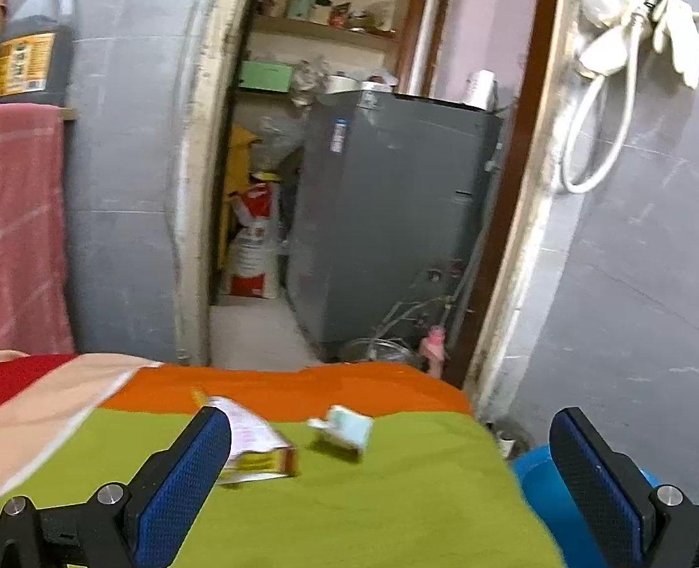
the depth at point (398,380)?
=> ~36.0 centimetres
whether point (60,193) is farther from the viewer than point (207,225)
Return a boolean.
=> False
So how far away from us is point (413,172) in this picture?
=> ~108.3 centimetres
Is point (413,490) more than 14 centimetres from where the picture was taken? Return a boolean.
=> True
From the viewpoint of this shot, is point (430,287) under 200 centimetres away? Return a boolean.
=> True
How far into the scene is point (383,145), counting from the camera?
=> ~102.4 centimetres
